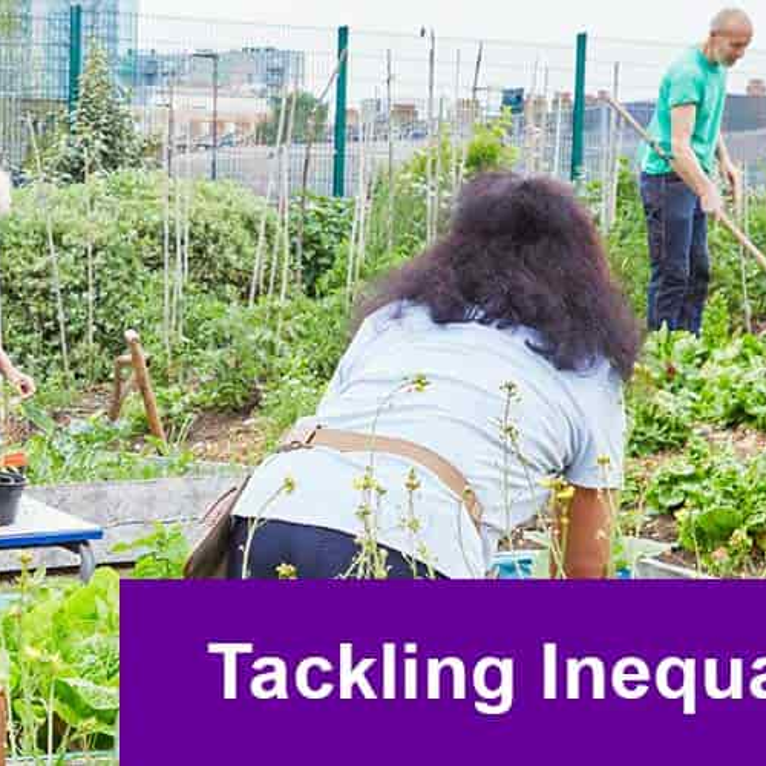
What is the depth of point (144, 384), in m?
7.18
